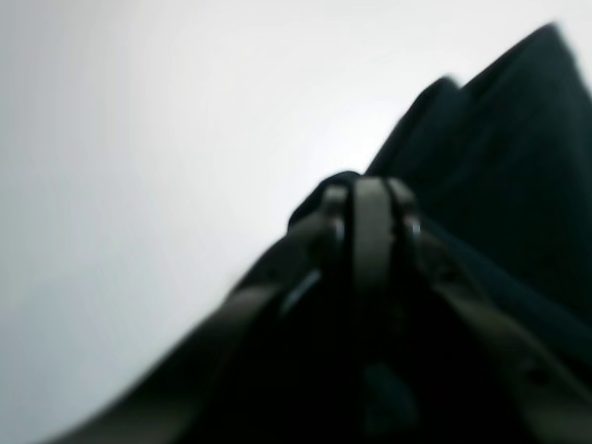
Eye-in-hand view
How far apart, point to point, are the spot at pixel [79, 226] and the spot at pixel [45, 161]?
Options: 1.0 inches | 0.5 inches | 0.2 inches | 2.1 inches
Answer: 1.0 inches
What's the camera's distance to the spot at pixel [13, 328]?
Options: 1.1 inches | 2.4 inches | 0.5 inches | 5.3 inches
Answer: 5.3 inches
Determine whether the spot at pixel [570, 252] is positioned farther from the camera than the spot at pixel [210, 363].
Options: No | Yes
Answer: Yes
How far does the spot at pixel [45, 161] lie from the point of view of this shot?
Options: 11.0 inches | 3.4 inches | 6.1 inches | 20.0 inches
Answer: 6.1 inches
